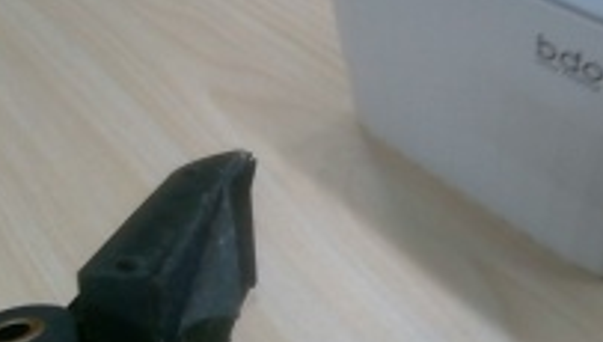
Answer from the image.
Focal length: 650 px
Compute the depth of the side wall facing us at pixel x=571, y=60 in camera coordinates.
16.0 cm

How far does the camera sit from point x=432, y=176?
26.3 cm

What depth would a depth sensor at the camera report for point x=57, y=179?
30.2 cm

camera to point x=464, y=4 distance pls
17.8 cm

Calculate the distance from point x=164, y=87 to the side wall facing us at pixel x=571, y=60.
21.8 cm

